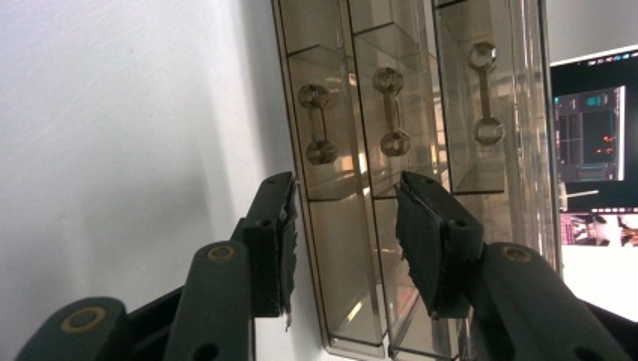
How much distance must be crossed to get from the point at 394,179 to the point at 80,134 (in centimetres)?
10.9

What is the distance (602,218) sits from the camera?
198.2 cm

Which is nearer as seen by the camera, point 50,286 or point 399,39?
point 50,286

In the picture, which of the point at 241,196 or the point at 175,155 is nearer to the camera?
the point at 175,155

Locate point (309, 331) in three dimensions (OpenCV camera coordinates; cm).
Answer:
(-0.5, 7.7, 16.5)

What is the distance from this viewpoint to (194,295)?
5.7 cm

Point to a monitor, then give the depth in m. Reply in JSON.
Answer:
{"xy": [590, 136], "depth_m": 1.903}

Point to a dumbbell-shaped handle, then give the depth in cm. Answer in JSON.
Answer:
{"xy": [316, 125], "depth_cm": 15.0}

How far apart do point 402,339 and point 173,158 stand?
0.126 metres

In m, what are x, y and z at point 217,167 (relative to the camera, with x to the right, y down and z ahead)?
(-0.038, -0.005, 0.123)

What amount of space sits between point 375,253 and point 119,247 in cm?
10.2

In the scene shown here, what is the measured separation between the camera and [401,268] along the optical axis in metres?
0.140

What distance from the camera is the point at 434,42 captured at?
123mm

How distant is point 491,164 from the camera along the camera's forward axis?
0.395 ft

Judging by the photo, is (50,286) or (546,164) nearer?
(50,286)

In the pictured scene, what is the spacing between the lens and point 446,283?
0.074m

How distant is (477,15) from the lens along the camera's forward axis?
11.5cm

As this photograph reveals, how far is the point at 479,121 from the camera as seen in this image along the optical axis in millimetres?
113

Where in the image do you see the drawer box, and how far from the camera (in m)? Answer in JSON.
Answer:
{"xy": [391, 136], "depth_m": 0.136}

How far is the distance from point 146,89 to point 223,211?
4.9 centimetres
